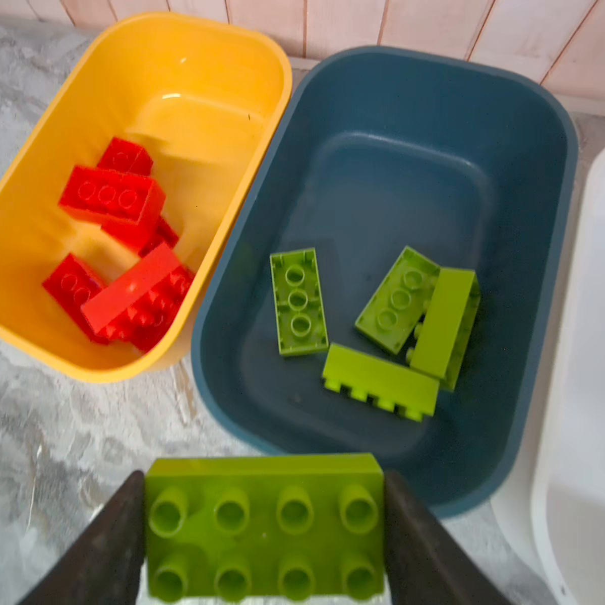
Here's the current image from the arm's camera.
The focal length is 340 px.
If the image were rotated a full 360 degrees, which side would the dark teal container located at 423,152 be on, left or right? Right.
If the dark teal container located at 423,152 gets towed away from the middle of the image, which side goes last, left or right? Left.
